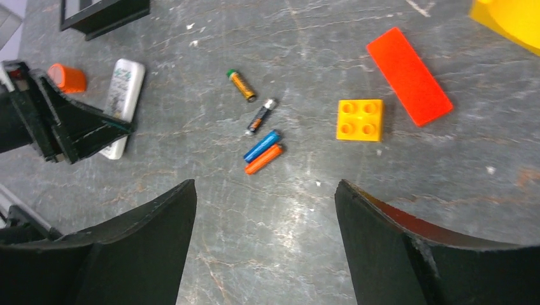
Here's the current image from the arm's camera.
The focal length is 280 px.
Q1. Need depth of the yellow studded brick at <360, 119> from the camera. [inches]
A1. The distance from the camera to the yellow studded brick at <360, 119> is 8.3 in.

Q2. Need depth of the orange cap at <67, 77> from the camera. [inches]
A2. The distance from the camera to the orange cap at <67, 77> is 16.5 in.

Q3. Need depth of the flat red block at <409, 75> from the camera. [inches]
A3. The distance from the camera to the flat red block at <409, 75> is 7.9 in.

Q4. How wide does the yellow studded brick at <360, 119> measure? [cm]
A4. The breadth of the yellow studded brick at <360, 119> is about 3.4 cm.

